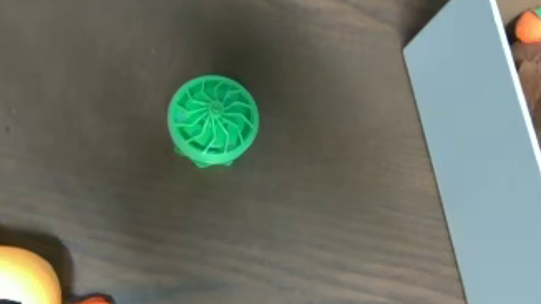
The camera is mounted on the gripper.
- After rotating the image 180 degrees, would the green round toy at x=213, y=115 be shown lower than the small round toy at x=538, y=22?
= no
- To pass between the green round toy at x=213, y=115 and the small round toy at x=538, y=22 without going around either, which side of the small round toy at x=538, y=22 should the fingers skim past, left or right?
= left
- Sweeping the green round toy at x=213, y=115 away from the small round toy at x=538, y=22 means moving it which way in the image, right or left?
= left
